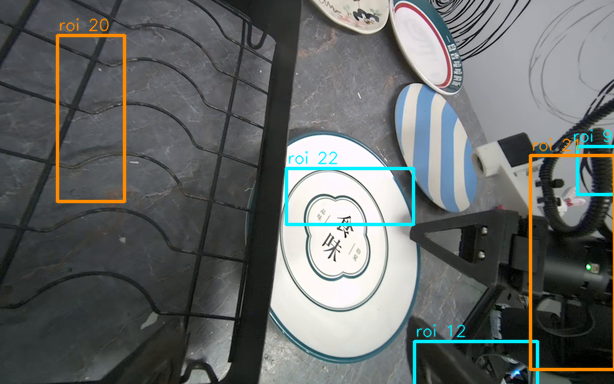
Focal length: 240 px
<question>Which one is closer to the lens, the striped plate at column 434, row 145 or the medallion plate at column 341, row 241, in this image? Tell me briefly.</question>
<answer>The medallion plate, I think.</answer>
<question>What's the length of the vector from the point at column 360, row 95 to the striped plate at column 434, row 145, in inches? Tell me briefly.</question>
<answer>Roughly 6.1 in.</answer>
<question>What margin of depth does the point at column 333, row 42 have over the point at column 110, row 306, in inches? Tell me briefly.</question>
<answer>Roughly 7.2 in.</answer>
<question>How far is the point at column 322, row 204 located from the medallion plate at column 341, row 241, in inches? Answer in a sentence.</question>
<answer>It comes to 1.6 in.</answer>
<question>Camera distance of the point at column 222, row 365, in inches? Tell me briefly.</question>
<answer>Approximately 6.7 in.</answer>
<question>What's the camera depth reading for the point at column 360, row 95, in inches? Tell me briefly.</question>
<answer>About 13.1 in from the camera.</answer>
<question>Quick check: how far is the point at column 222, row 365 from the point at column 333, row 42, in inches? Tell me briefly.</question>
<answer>Straight line: 14.2 in.</answer>
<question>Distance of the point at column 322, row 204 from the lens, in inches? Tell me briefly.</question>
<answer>About 9.8 in.</answer>
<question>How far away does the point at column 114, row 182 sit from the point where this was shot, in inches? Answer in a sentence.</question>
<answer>The depth is 6.3 in.</answer>
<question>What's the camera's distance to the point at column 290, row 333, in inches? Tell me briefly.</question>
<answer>Somewhere near 7.6 in.</answer>
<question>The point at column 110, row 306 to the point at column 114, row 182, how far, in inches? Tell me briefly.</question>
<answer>3.0 in</answer>
